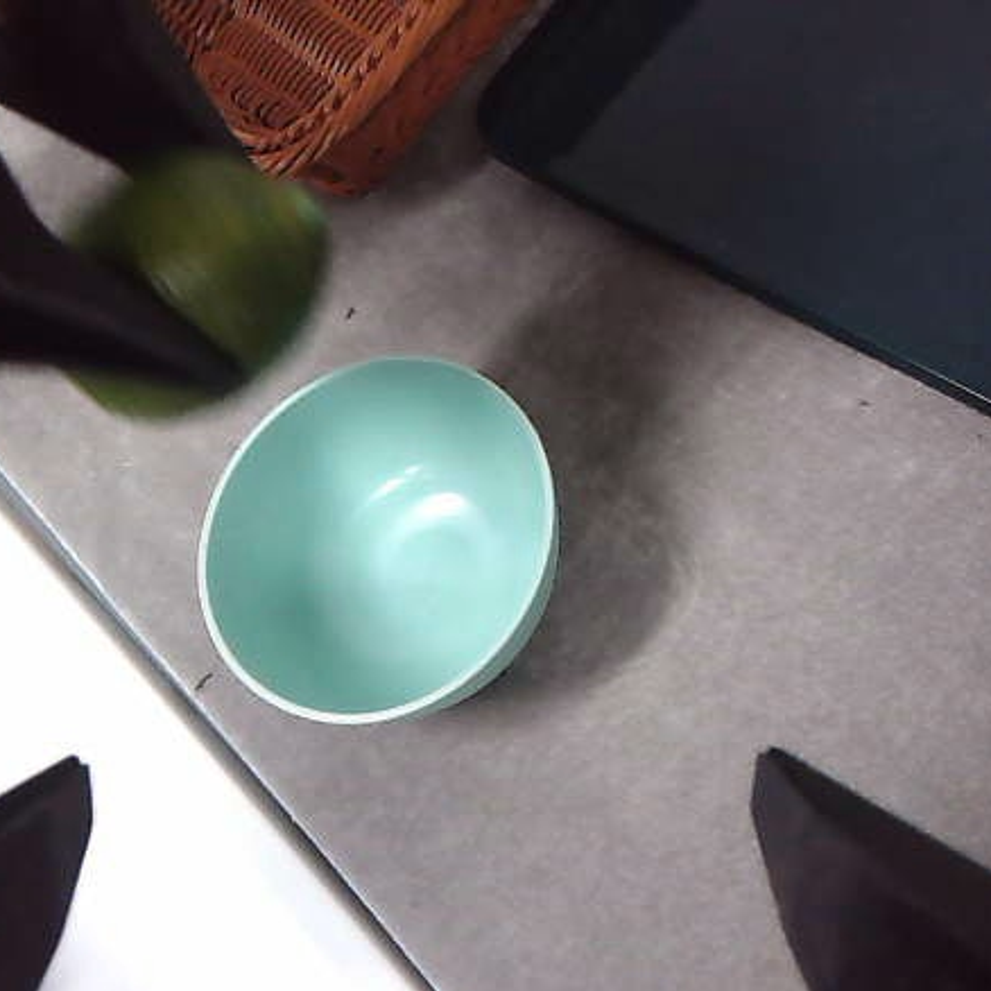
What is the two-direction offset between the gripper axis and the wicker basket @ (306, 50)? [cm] Shift 5 cm to the left and 11 cm up.
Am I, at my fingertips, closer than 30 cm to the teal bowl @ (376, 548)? yep
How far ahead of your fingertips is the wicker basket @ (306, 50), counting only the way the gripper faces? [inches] It's 16 in.
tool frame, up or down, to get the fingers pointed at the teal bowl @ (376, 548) To aim directly at the teal bowl @ (376, 548), the end effector must shift, in its own frame, down.
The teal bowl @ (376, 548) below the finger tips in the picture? Nope.
